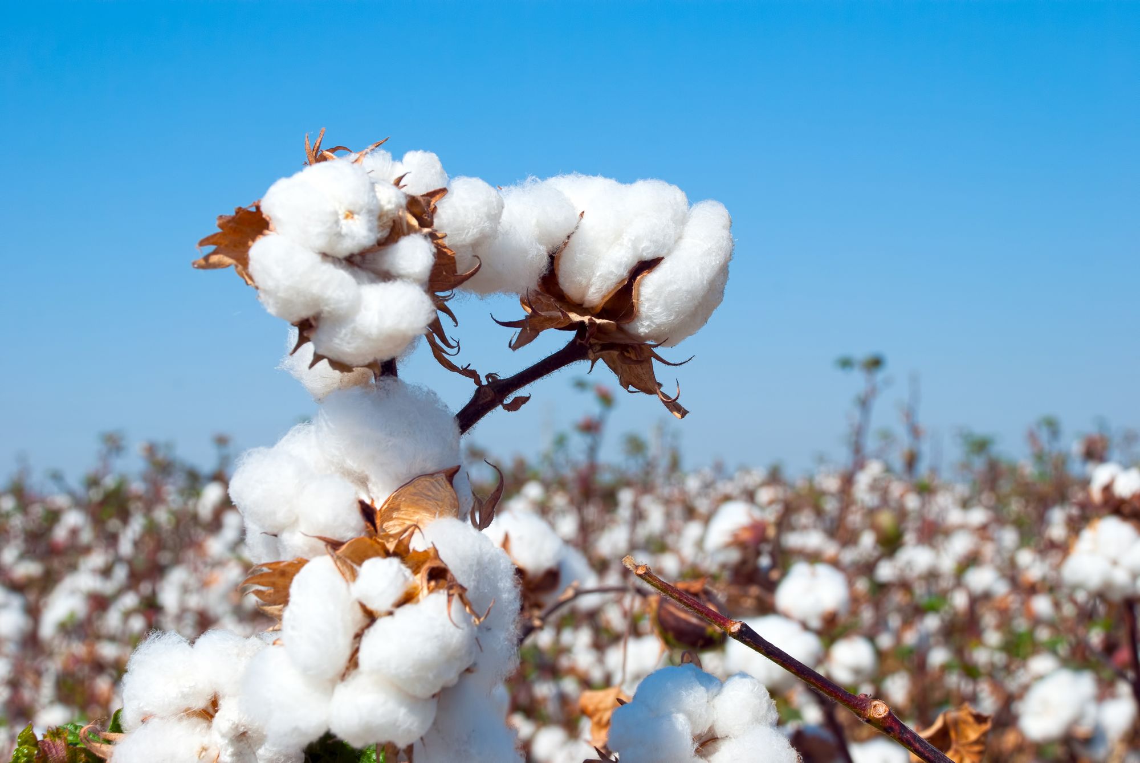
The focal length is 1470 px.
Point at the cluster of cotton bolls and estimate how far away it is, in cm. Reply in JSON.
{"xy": [595, 245], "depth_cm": 39.4}
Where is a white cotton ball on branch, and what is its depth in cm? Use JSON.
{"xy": [686, 279], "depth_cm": 39.0}
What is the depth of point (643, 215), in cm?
39.1
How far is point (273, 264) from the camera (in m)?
0.341
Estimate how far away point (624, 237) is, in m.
0.392
